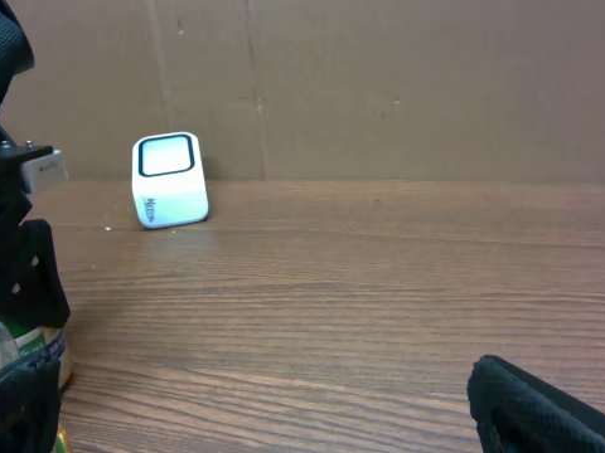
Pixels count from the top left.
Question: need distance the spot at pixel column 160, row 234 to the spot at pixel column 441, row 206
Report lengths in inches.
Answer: roughly 14.1 in

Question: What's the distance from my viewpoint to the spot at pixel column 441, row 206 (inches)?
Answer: roughly 20.9 in

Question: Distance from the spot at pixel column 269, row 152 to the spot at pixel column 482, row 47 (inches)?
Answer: roughly 12.2 in

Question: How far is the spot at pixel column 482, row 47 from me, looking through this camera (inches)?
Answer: roughly 20.1 in

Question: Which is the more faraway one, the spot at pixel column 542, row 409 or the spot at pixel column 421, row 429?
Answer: the spot at pixel column 421, row 429

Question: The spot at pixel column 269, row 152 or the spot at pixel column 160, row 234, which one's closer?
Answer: the spot at pixel column 160, row 234

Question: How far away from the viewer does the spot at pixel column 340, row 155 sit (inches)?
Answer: roughly 23.8 in

